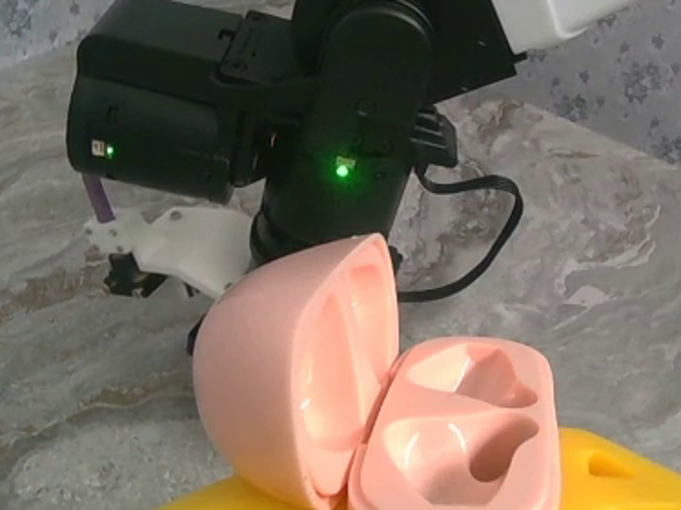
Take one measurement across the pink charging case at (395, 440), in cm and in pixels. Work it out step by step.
Actual size: about 3.5 cm
Edge pixels: (212, 440), (558, 440)
Size in pixels = 558 - 212 = 346 px
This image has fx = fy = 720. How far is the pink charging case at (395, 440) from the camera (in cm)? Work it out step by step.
Distance from the camera = focal length * actual size / size in pixels = 720 * 3.5 / 346 = 7.3 cm
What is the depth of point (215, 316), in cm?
7.0
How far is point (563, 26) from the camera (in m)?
0.229
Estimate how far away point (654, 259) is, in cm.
57.7
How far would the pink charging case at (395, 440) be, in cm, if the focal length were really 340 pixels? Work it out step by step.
Distance from the camera = focal length * actual size / size in pixels = 340 * 3.5 / 346 = 3.4 cm
